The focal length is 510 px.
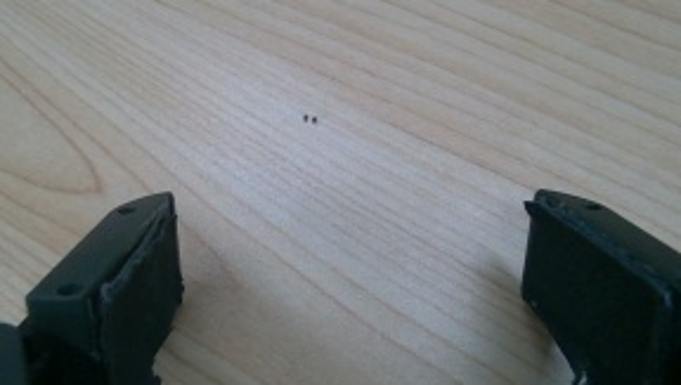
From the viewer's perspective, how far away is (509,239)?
114 mm

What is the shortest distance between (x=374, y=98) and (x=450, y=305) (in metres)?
0.055

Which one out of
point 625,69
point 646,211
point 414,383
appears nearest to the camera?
point 414,383

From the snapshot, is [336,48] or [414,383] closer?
[414,383]

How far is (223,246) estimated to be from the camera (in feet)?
0.360

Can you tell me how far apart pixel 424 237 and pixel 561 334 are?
0.117 feet

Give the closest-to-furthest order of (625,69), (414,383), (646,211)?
(414,383), (646,211), (625,69)

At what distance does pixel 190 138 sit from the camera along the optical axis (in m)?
0.122

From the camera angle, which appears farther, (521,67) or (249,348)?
(521,67)

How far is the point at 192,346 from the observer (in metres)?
0.099

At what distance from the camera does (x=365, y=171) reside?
12.1 cm

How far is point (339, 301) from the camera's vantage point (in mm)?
105

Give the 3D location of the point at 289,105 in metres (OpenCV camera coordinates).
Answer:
(-0.013, -0.022, 0.129)

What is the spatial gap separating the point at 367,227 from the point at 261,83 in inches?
1.89

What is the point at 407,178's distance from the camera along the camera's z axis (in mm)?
120

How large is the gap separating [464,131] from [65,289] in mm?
96

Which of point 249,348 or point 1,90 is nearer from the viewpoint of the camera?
point 249,348

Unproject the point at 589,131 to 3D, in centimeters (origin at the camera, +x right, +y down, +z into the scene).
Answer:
(6.1, -1.5, 13.0)

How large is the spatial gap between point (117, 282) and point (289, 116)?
71 mm

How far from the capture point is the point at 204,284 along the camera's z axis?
0.105 metres

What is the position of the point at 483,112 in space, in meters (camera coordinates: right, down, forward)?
(0.036, -0.020, 0.131)

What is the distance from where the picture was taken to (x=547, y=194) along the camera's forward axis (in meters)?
0.092

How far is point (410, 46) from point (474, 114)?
2.7cm
